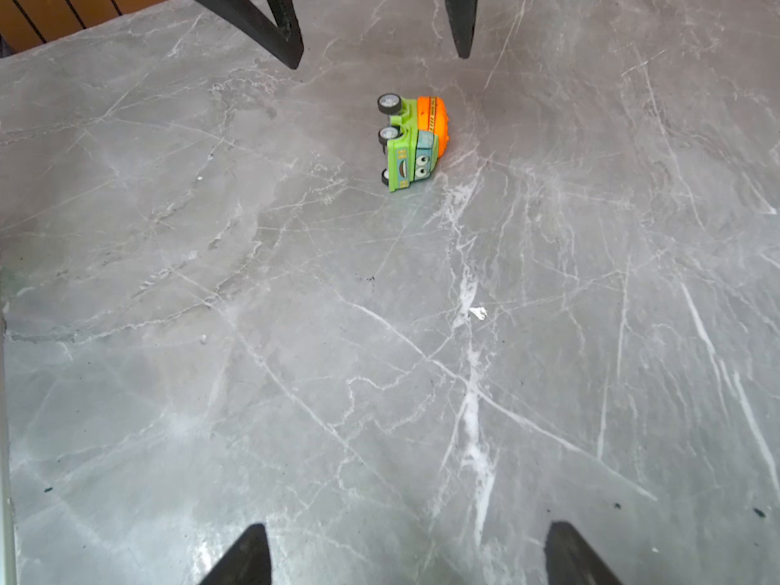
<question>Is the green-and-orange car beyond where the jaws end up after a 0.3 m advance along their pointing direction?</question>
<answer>Nope</answer>
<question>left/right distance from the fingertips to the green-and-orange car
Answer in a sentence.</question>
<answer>Centering the tool tip on the green-and-orange car calls for a sideways translation of 0.005 m right.</answer>
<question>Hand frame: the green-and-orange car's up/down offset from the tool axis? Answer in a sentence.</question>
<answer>According to the wrist camera, the green-and-orange car sits relative to the claw's center line at 0.055 m up.</answer>
